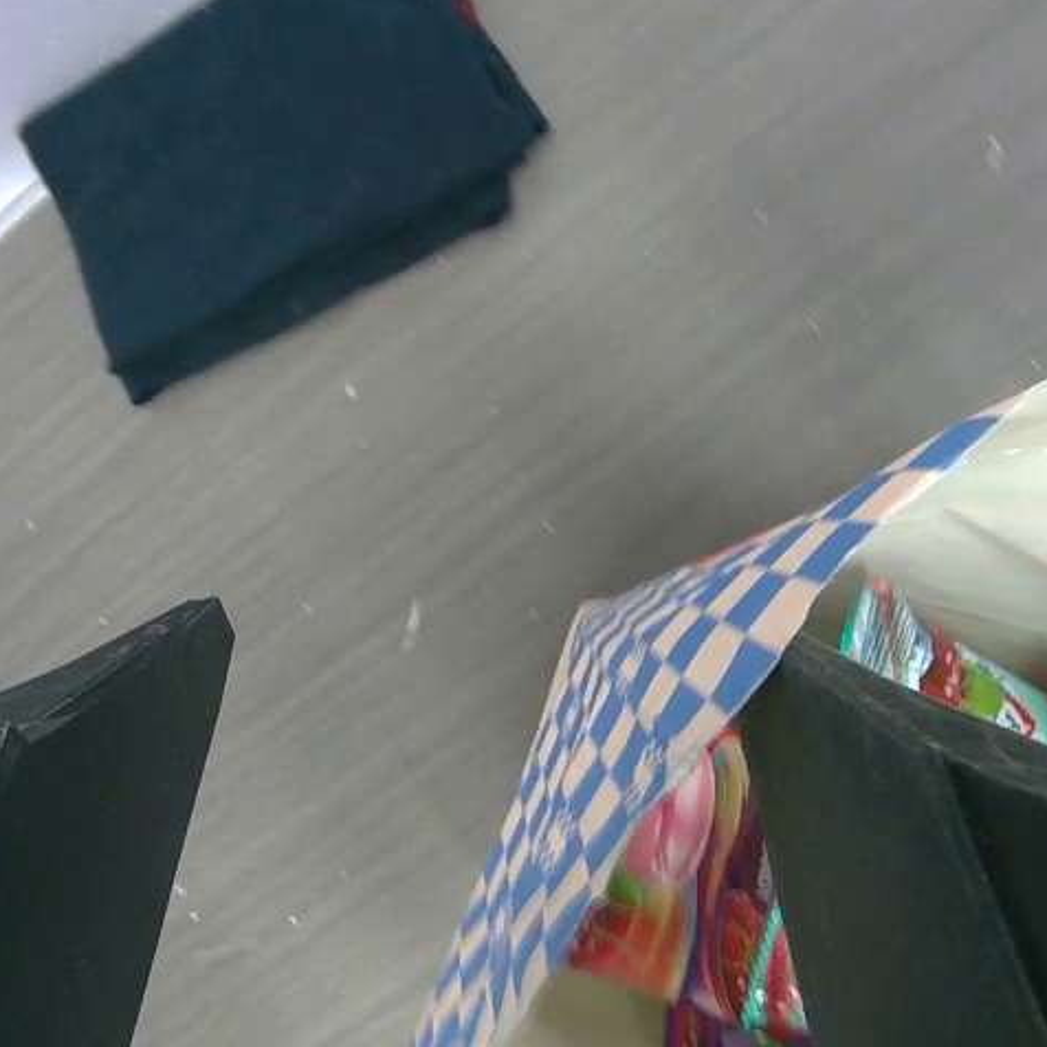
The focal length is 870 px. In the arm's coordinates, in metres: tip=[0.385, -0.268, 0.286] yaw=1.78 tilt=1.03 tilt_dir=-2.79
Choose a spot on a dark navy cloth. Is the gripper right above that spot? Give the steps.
Dark navy cloth: pixel (298, 144)
Where the gripper would land: (609, 632)
Offset right in the image ≈ -0.148 m
Offset up in the image ≈ 0.239 m
Image right, in the arm's axes = (cos(yaw), sin(yaw)) = (cos(1.78), sin(1.78)) = (-0.208, 0.978)
Image up, in the arm's axes = (-sin(yaw), cos(yaw)) = (-0.978, -0.208)
Move = offset right × image right + offset up × image up = -0.148 × (-0.208, 0.978) + 0.239 × (-0.978, -0.208) = (-0.203, -0.194) m
Goal = tip + move = (0.385, -0.268) + (-0.203, -0.194) = (0.182, -0.462) m
Length of the move = √((-0.203)² + (-0.194)²) = 0.281 m
Lined up (within 0.02 m)? 0.281 ≥ 0.02, so no
